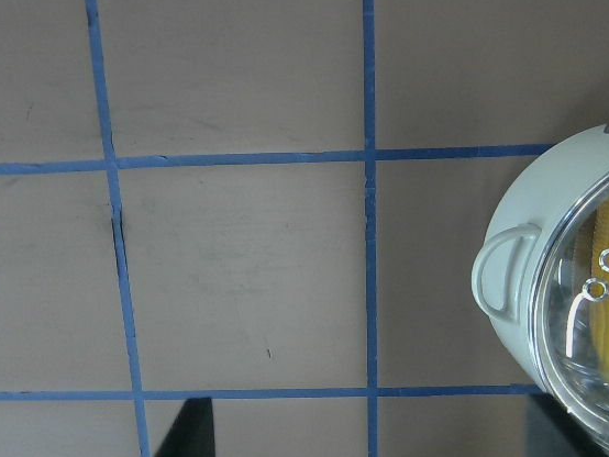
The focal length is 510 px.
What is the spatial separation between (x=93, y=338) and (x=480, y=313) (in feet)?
1.264

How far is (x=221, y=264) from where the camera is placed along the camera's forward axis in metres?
0.495

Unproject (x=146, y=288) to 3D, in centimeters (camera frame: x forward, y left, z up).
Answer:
(50.6, 15.4, -5.9)

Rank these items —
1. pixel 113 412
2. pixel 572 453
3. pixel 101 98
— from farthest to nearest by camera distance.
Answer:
pixel 113 412, pixel 101 98, pixel 572 453

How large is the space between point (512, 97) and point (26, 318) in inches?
20.19

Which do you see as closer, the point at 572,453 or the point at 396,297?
the point at 572,453

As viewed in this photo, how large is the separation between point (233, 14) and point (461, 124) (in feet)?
0.729

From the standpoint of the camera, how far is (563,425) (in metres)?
0.121

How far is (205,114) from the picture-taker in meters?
0.464

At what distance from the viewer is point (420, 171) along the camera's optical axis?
1.513 feet

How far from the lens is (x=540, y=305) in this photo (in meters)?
0.346

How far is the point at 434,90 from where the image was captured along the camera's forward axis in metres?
0.444

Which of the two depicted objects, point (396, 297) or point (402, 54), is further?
point (396, 297)

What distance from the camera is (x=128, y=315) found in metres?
0.514

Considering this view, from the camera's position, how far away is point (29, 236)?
503 millimetres

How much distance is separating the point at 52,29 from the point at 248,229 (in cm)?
24.8

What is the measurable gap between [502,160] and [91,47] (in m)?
0.382

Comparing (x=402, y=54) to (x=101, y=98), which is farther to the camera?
(x=101, y=98)

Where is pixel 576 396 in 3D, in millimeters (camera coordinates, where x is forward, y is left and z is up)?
(366, -200, -123)

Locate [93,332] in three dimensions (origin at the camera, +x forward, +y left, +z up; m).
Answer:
(0.521, 0.211, -0.104)

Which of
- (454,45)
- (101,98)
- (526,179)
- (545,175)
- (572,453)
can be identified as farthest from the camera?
(101,98)

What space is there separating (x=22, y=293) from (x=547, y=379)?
48.2 centimetres

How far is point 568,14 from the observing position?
0.422m
